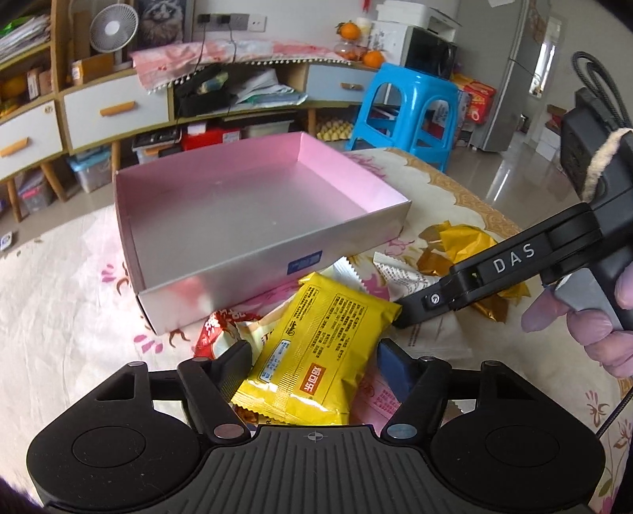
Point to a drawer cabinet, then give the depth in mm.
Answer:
[115, 107], 663 mm

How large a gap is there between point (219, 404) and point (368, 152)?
479 mm

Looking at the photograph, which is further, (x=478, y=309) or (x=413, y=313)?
(x=478, y=309)

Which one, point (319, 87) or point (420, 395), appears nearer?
point (420, 395)

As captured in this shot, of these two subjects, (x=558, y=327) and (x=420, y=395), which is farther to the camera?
(x=558, y=327)

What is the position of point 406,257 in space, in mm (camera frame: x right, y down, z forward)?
(88, -16, 281)

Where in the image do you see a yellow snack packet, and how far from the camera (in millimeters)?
(317,336), 146 millimeters

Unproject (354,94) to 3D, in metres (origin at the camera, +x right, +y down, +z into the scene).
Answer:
(0.171, -0.821, 1.167)

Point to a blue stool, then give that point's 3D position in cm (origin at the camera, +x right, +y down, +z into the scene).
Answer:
[408,107], at (34.2, -62.5, 94.4)

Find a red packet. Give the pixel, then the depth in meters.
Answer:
(218, 324), 0.162 meters

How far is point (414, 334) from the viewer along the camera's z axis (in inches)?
7.10

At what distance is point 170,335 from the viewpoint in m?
0.192

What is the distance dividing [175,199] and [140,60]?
2.623ft

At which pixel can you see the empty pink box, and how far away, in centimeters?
(237, 285), 20.1 centimeters

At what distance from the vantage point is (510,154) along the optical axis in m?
2.111

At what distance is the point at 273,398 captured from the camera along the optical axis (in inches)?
5.32

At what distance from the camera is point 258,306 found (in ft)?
0.715

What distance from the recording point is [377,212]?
24.8cm

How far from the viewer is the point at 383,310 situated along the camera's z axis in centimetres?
15.9

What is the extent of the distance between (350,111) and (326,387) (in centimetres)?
152.2

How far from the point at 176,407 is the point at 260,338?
0.235ft

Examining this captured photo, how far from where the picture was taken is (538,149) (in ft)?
8.505
